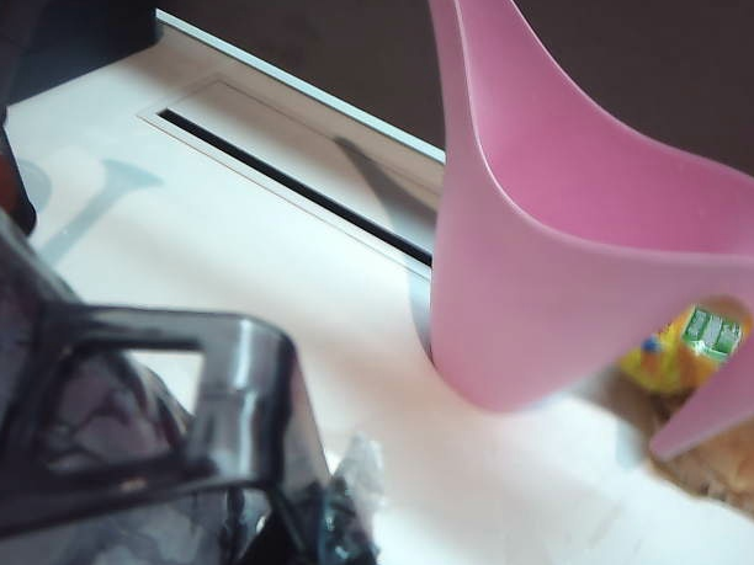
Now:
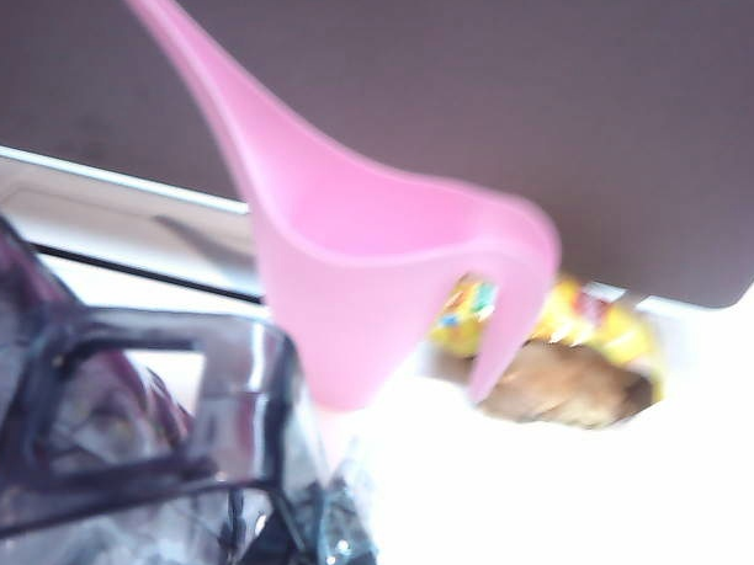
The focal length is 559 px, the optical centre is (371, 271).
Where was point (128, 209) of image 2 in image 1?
[312, 125]
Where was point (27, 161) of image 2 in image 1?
[231, 55]
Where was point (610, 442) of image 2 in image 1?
out of view
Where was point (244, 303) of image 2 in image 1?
[403, 253]
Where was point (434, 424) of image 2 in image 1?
[589, 460]
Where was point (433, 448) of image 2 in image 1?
[581, 489]
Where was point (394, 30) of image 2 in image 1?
out of view
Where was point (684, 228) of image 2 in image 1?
out of view
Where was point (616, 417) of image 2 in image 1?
out of view
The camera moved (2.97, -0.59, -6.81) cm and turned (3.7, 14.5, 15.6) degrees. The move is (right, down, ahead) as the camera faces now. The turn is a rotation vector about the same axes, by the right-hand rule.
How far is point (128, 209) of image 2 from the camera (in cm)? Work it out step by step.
In image 1: (312, 125)
Lens distortion: small
With the camera's turn undone = (312, 125) rotated by (-3.7, -14.5, -15.6) degrees = (130, 196)
Disparity in y = 196 - 209 = -13 px
Pixels from centre = 196 - 271 = -75 px
Depth = (focal length * move down - pixels from centre * move ahead) / disparity = (559 * (-0.59) - (-75) * (-6.81)) / (-13) = (-329.81 - 510.75) / (-13) = -840.56 / (-13) = 64.7 cm
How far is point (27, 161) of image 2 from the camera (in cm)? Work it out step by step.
In image 1: (231, 55)
Lens distortion: small
With the camera's turn undone = (231, 55) rotated by (-3.7, -14.5, -15.6) degrees = (18, 143)
Disparity in y = 143 - 161 = -18 px
Pixels from centre = 143 - 271 = -128 px
Depth = (focal length * move down - pixels from centre * move ahead) / disparity = (559 * (-0.59) - (-128) * (-6.81)) / (-18) = (-329.81 - 871.68) / (-18) = -1201.49 / (-18) = 66.7 cm
